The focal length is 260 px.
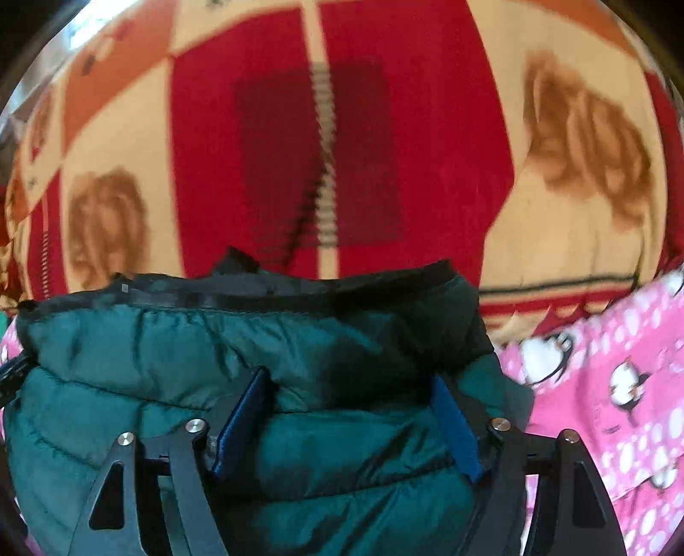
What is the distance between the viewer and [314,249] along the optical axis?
0.576 feet

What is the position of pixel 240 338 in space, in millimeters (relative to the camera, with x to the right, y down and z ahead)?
(-45, 15, 107)

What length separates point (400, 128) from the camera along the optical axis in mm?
142

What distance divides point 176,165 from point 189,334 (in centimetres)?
14.9

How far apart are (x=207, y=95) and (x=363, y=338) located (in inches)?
8.24

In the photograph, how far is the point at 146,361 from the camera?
9.7 centimetres

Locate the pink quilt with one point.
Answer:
(619,385)

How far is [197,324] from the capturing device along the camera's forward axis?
11.1cm

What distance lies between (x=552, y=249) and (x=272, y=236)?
0.699 ft

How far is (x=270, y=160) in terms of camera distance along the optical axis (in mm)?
155

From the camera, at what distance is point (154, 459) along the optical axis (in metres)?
0.052

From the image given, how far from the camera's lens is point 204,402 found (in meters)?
0.098

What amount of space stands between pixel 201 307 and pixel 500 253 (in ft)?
0.626

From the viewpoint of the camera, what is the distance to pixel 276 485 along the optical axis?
72 mm

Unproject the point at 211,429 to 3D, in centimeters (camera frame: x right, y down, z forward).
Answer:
(-4.0, 3.9, 6.7)

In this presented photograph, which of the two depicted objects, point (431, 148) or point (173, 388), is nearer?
point (173, 388)

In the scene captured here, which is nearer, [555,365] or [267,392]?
[267,392]

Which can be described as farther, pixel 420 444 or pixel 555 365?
pixel 555 365
